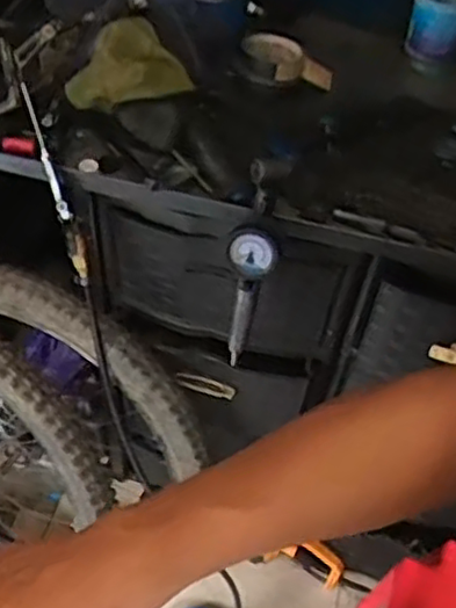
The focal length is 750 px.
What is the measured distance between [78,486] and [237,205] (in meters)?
0.46

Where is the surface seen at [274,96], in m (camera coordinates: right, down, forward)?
(0.057, -0.257, 0.967)

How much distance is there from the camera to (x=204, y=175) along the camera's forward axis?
2.938 ft

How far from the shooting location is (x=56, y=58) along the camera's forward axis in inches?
36.17

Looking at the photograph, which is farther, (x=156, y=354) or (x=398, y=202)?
(x=156, y=354)

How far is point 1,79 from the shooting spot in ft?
2.98

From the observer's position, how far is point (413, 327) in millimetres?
918

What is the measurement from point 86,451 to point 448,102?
0.69m

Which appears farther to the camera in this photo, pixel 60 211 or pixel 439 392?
pixel 60 211

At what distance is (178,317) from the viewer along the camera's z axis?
1.07 m

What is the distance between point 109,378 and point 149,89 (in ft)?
1.30

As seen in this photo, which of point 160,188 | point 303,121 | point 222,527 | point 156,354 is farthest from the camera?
point 156,354

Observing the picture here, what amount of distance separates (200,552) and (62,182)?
0.61 metres

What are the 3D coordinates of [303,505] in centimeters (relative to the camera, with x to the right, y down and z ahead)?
(4.0, 10.6, 38.9)

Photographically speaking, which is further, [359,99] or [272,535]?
[359,99]

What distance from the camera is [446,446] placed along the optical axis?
0.39 m

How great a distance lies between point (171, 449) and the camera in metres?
1.09

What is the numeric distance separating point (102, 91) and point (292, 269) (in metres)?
0.31

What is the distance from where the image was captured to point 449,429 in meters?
0.39

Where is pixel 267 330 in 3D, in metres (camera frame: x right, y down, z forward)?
(0.053, 0.037, 1.031)

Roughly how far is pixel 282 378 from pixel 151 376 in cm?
18.5

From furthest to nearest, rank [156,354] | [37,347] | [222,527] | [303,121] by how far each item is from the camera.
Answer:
[37,347]
[156,354]
[303,121]
[222,527]

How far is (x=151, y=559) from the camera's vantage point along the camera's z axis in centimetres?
36.3
